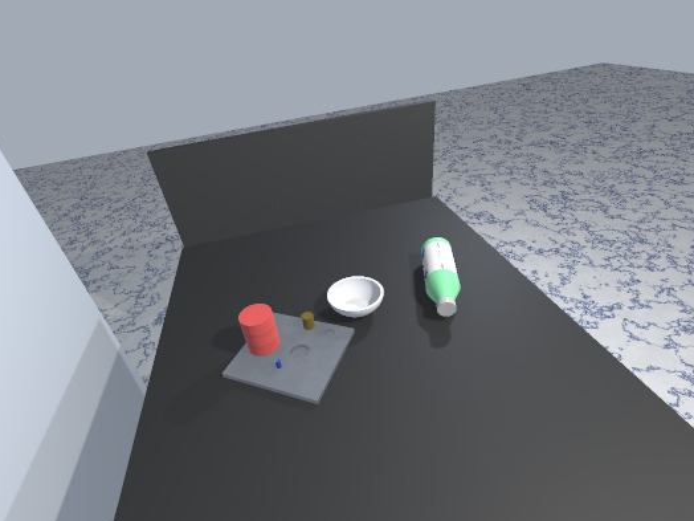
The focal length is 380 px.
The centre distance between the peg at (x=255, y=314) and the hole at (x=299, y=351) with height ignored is 2.6 inches.
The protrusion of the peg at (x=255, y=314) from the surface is 2.6 inches.
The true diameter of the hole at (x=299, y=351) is 1.2 inches.
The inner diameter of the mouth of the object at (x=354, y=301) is 3.5 inches.
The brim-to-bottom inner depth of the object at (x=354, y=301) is 1.2 inches.
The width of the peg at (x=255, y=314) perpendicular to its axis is 2.1 inches.
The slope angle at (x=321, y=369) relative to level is 0°.
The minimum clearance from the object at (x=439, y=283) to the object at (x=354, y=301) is 2.9 inches.
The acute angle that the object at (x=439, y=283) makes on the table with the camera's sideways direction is 85°.
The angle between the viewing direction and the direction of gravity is 57°.
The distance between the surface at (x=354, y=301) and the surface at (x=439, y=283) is 6.1 inches.
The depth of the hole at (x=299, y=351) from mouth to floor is 0.3 inches.
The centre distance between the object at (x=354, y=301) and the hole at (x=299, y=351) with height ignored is 5.5 inches.
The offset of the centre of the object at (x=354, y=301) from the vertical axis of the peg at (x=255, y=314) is 7.0 inches.
